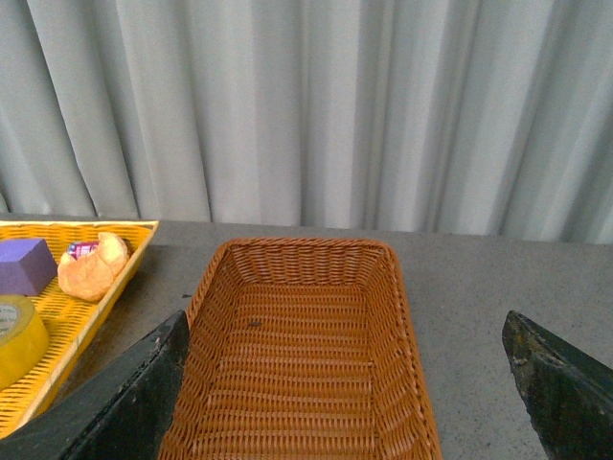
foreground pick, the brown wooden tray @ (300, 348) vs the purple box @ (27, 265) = the brown wooden tray
